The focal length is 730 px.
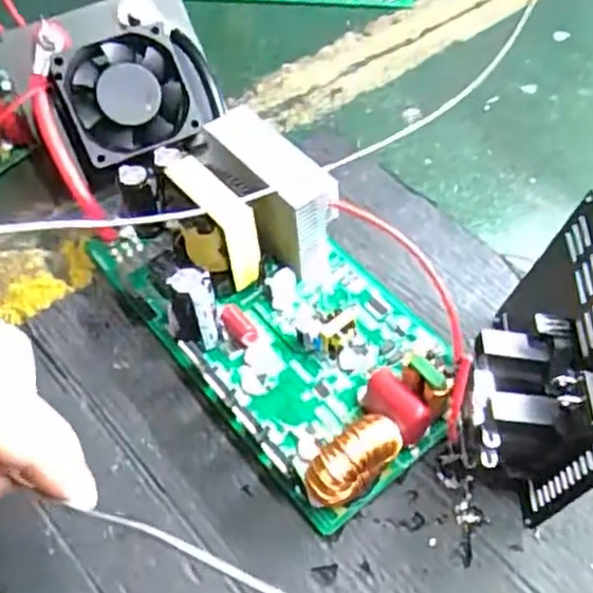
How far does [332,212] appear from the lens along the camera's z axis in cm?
32.5

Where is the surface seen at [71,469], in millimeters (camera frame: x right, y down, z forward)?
(-58, 45, 193)

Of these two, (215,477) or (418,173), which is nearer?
(215,477)

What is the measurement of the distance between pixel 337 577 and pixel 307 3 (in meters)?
0.363

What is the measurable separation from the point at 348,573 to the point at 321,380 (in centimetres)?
7.9

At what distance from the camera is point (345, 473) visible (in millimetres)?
261

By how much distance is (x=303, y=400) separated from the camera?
1.024 ft

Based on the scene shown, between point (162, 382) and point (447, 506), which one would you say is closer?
point (447, 506)

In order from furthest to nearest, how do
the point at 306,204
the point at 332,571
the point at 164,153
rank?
the point at 164,153 → the point at 306,204 → the point at 332,571

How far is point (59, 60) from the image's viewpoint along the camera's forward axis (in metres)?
0.358

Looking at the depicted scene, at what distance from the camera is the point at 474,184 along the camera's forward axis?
383mm

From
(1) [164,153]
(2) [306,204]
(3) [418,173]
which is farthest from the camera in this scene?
(3) [418,173]

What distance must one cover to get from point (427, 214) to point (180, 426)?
16.3 centimetres

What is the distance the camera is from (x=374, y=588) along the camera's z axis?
272 mm

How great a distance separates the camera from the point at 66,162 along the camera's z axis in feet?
1.162

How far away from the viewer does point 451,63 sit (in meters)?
0.436

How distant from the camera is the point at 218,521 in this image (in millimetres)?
291

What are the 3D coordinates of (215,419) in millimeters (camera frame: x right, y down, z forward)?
(-34, 52, 313)

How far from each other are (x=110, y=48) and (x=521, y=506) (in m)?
0.288

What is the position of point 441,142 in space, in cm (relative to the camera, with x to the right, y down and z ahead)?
(8.0, -8.5, 39.8)

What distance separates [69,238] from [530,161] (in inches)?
9.72

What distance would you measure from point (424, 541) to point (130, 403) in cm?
13.6

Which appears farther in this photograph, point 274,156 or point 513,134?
point 513,134
